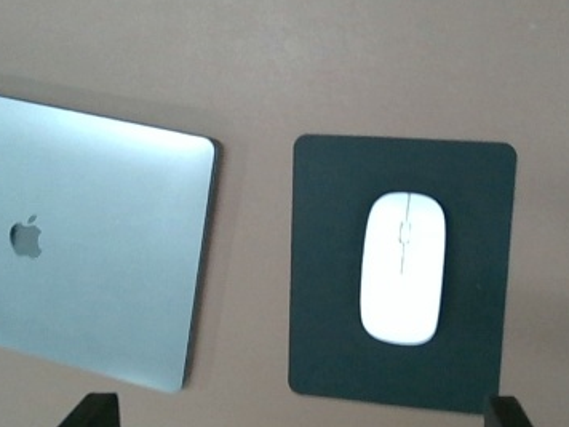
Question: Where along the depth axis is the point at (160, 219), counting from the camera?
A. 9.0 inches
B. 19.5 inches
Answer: B

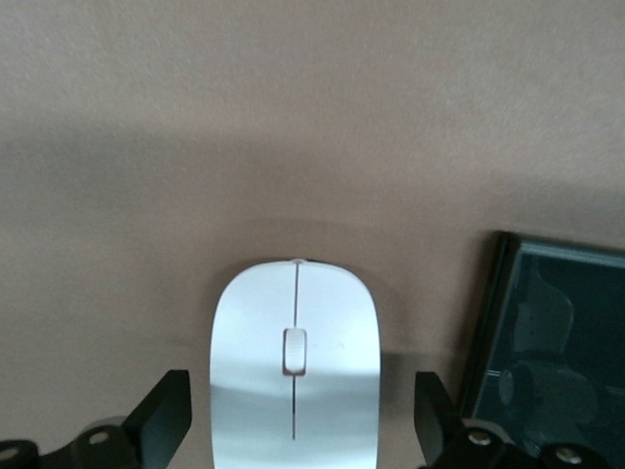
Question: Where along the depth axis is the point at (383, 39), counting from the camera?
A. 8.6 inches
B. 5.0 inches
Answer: B

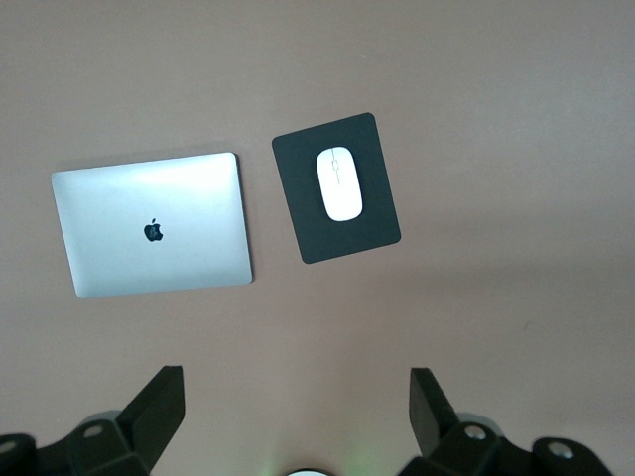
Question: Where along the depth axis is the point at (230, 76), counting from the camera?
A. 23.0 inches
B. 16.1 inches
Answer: A

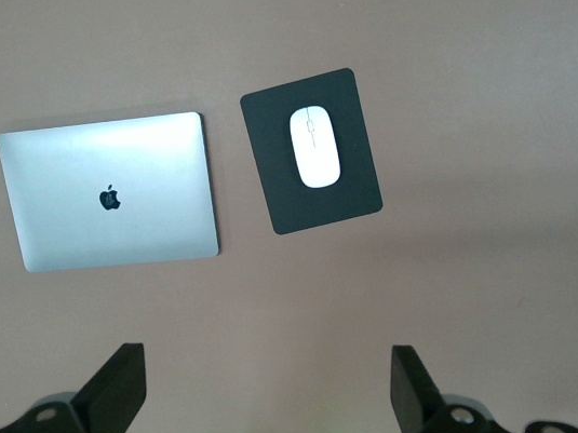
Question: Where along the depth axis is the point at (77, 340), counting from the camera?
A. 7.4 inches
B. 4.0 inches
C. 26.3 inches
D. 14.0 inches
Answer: C

